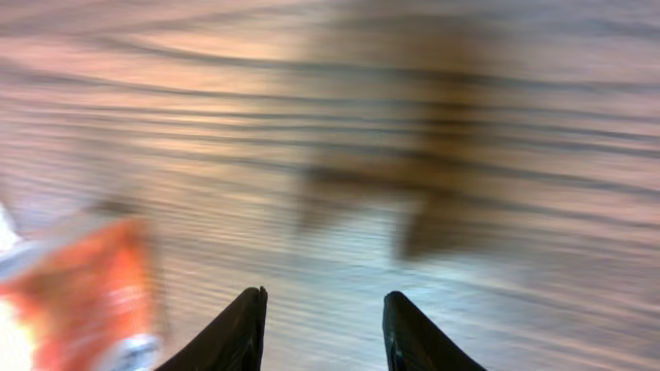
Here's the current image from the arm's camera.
Q: Side offset from my fingertips to the red packet? In cm, please. Round it. Answer in a sentence.
A: To line the gripper up with the red packet, it needs to move 8 centimeters to the left.
Q: How far is the red packet in front of your fingers, counting only the gripper's forward direction? In cm, please. Round it. Answer in a sentence.
A: Depth-wise, along the approach, the red packet lies in front of the fingers by 1 centimeter.
